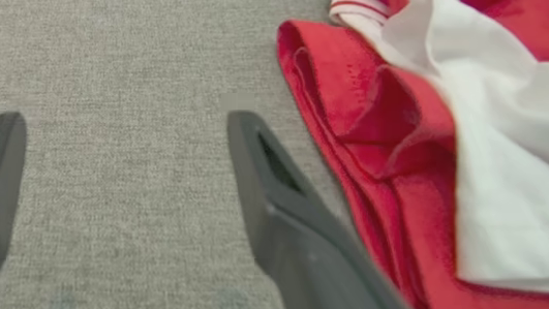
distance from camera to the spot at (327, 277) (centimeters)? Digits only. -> 7.5
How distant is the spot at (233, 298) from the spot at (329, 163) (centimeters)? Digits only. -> 5.8
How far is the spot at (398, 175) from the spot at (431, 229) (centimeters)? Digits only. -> 1.9
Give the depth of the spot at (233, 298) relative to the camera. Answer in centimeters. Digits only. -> 15.2
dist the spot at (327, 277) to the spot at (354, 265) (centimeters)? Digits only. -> 0.4
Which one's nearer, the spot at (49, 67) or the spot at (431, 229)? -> spot at (431, 229)
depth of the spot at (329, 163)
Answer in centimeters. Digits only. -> 18.4
